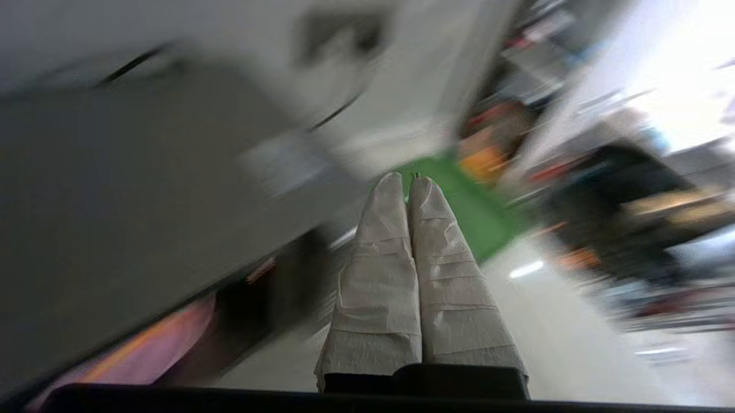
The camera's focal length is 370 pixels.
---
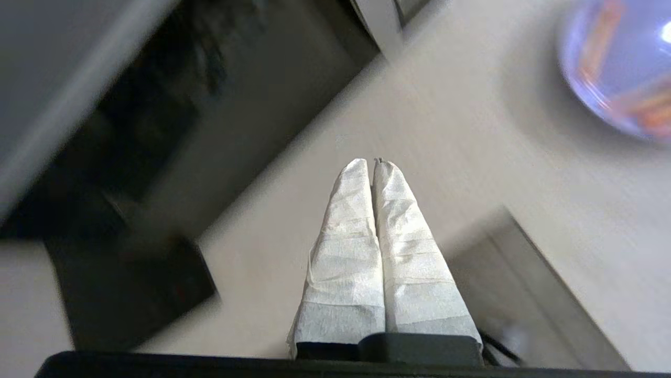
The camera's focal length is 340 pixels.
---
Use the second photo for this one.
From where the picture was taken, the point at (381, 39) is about 40.6 centimetres away.
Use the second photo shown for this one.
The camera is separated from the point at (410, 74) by 40.8 centimetres.
